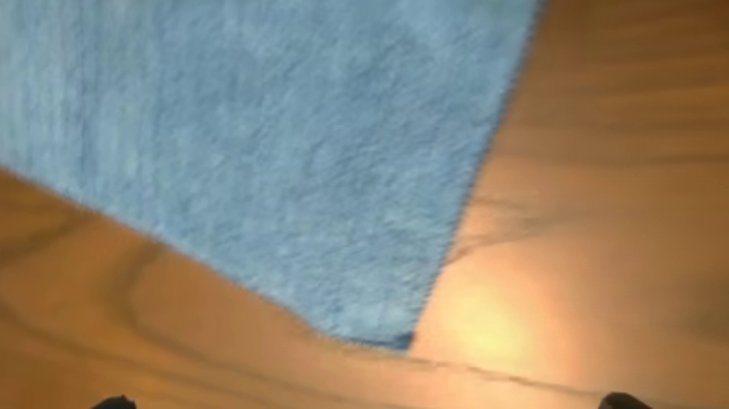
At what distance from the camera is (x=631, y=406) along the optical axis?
3.39 inches

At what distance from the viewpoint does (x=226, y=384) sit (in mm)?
253

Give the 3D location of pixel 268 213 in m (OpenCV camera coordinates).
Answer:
(-0.034, 0.003, 0.211)

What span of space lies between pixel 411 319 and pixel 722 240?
0.318 ft

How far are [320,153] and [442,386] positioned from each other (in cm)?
9.3

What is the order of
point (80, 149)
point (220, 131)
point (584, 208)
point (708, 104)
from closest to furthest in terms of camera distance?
1. point (708, 104)
2. point (584, 208)
3. point (220, 131)
4. point (80, 149)

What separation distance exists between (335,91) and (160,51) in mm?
66

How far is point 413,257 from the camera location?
7.67 inches

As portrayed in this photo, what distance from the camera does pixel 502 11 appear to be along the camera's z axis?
6.26 inches

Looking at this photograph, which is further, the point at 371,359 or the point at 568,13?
the point at 371,359

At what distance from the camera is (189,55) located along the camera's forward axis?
0.658 feet

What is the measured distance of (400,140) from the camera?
0.183 m

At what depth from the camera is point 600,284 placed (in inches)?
6.90

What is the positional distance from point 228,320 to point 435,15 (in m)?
0.145

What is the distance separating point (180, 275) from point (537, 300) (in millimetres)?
141

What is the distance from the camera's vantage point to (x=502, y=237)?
182 millimetres

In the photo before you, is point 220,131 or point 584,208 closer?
point 584,208

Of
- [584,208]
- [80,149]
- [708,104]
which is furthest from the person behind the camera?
[80,149]

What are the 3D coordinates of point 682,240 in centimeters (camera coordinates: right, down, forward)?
(8.8, 1.0, 16.2)

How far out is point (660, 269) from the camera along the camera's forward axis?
0.167 m

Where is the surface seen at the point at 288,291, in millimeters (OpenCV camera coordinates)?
(-29, 33, 220)

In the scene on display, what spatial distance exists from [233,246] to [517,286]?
0.105 m

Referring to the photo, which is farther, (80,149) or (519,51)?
(80,149)
